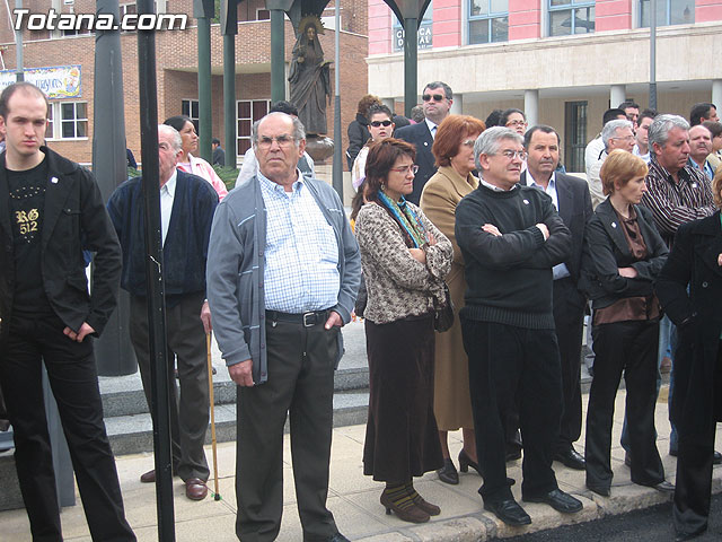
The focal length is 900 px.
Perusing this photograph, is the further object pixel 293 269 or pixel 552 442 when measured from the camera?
pixel 552 442

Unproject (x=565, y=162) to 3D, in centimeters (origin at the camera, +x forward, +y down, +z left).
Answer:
(3288, -397, -746)

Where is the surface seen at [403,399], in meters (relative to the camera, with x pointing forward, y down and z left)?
(4.94, 0.70, -0.23)

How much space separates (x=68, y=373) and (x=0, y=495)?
1.24 metres

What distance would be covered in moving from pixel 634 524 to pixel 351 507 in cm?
162

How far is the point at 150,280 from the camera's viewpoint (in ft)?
11.7

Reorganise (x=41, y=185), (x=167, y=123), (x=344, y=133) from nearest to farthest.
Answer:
(x=41, y=185), (x=167, y=123), (x=344, y=133)

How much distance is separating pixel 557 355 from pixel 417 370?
802 millimetres

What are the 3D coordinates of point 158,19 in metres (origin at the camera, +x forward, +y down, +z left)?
(4.05, -1.13, 0.91)

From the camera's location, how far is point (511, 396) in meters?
5.04

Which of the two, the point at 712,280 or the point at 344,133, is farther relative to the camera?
the point at 344,133

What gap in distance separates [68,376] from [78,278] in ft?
1.48

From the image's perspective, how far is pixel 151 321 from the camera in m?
3.60

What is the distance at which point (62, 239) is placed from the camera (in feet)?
13.5

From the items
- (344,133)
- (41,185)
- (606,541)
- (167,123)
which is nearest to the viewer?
(41,185)

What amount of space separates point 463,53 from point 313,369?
93.6 ft

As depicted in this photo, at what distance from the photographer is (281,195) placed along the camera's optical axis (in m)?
4.44

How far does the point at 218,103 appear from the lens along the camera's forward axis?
4000cm

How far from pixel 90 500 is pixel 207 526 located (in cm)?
80

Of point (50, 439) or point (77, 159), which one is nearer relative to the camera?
point (50, 439)

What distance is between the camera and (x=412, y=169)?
5.09 m

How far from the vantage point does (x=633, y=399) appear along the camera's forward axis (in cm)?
550

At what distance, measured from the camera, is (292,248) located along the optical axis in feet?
14.3
